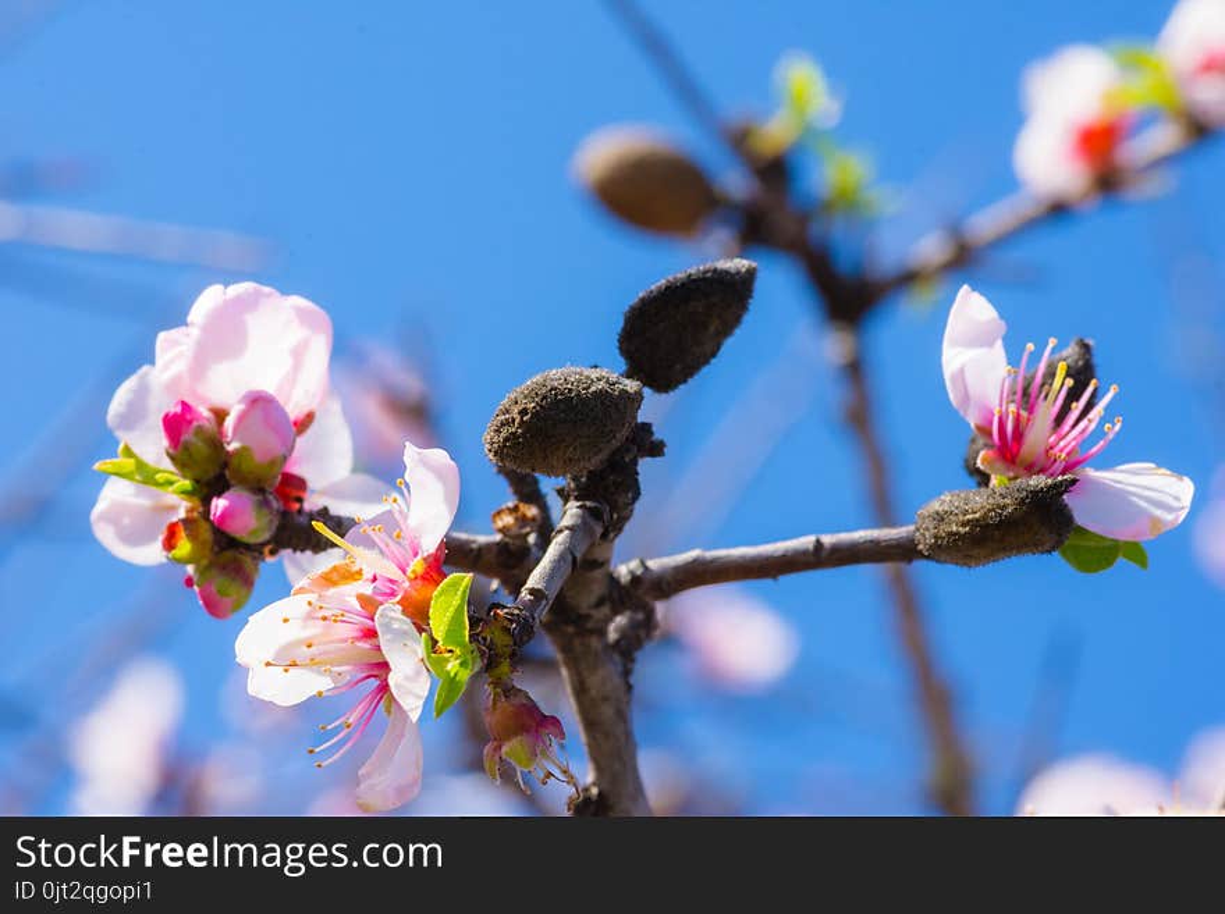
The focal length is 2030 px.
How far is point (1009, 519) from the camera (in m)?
0.312
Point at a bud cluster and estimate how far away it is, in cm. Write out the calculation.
Pixel: (228, 494)
Edges: (215, 614), (248, 391)
Apparent span = √((248 - 215)² + (614 - 391)²) = 225 px
Actual span ≈ 3.8 cm
Depth = focal length · actual span / apparent span = 2030 · 3.8 / 225 = 34.3 cm
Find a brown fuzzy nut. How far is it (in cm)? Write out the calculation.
Pixel: (563, 422)
Edges: (485, 448), (641, 395)
Apparent span = √((641 - 485)² + (448 - 395)²) = 165 px
Actual span ≈ 2.5 cm
Depth = focal length · actual span / apparent span = 2030 · 2.5 / 165 = 30.8 cm
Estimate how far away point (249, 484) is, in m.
0.341
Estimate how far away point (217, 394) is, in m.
0.348
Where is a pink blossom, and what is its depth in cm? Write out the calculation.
Pixel: (366, 630)
Edges: (327, 764), (414, 447)
Apparent span = √((414 - 327)² + (764 - 447)²) = 329 px
Actual span ≈ 5.2 cm
Depth = focal length · actual span / apparent span = 2030 · 5.2 / 329 = 32.1 cm
